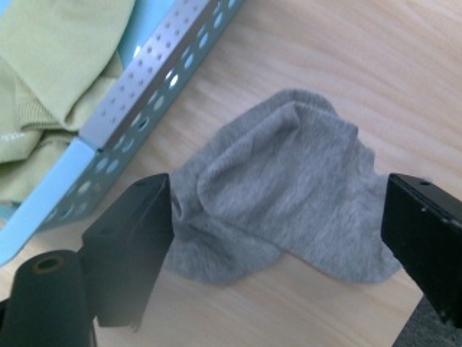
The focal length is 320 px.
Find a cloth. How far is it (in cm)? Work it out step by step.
Location: (277, 191)
Edges: (280, 93), (282, 250)
Size in the image = sqrt((282 - 280)^2 + (250 - 93)^2) = 157 px
Actual size ≈ 9.6 cm
Depth = focal length * actual size / size in the image = 320 * 9.6 / 157 = 19.6 cm
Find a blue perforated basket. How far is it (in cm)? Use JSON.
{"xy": [176, 28], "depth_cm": 12.1}
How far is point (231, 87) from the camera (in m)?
0.205
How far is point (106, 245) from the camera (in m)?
0.067
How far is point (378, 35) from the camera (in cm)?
20.7
